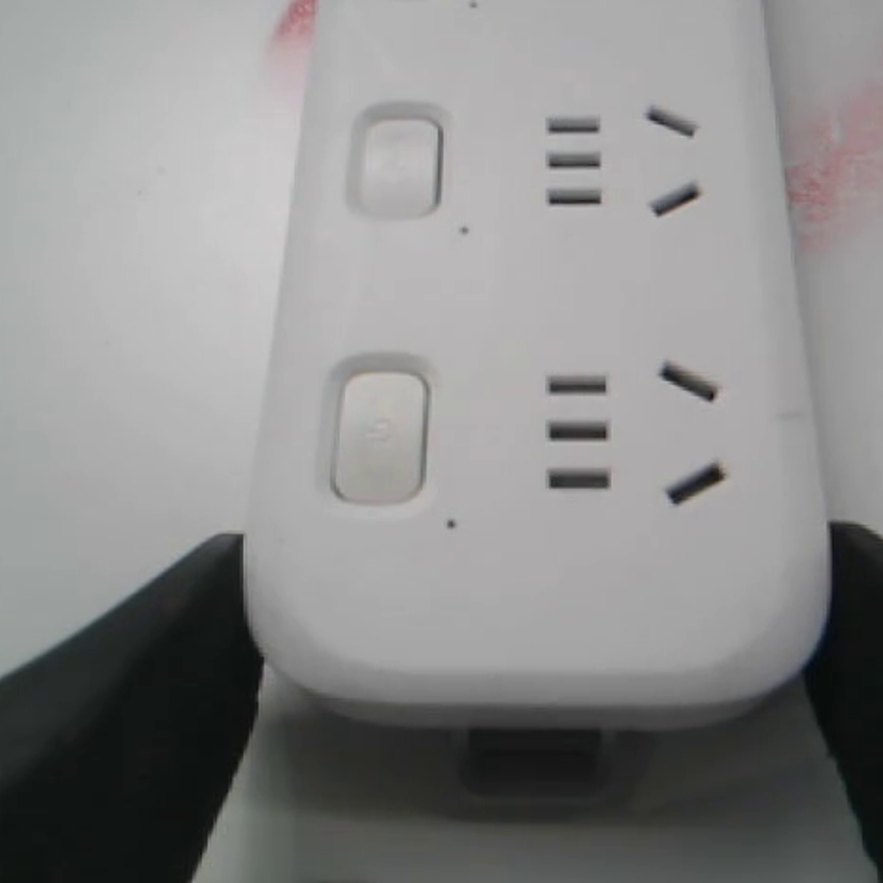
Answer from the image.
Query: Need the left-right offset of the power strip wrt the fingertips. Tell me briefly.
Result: Just about 1 mm to the left.
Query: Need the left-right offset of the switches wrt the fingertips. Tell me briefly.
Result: Just about 19 mm to the left.
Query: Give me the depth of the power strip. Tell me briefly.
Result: Roughly 112 mm from the viewpoint.
